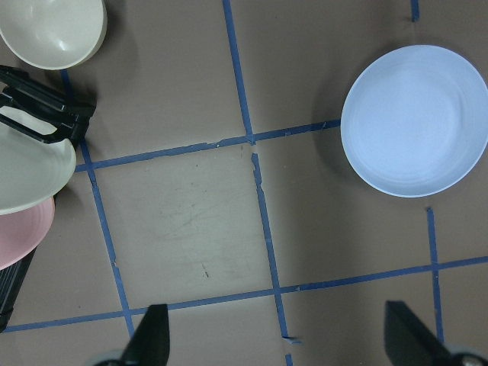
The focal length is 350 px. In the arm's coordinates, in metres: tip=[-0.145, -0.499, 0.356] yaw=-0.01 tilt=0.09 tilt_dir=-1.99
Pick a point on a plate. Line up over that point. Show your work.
Plate: at (414, 121)
Where the gripper would land: (263, 178)
Offset right in the image ~ 0.209 m
Offset up in the image ~ 0.080 m
Image right, in the arm's axes = (cos(yaw), sin(yaw)) = (cos(-0.01), sin(-0.01)) = (1.000, -0.010)
Image up, in the arm's axes = (-sin(yaw), cos(yaw)) = (0.010, 1.000)
Move = offset right * image right + offset up * image up = 0.209 * (1.000, -0.010) + 0.080 * (0.010, 1.000) = (0.210, 0.078) m
New position = tip + move = (-0.145, -0.499) + (0.210, 0.078) = (0.065, -0.421) m
Distance to move = sqrt(0.210**2 + 0.078**2) = 0.224 m
Lined up before moving (within 0.02 m)? 0.224 >= 0.02, so no
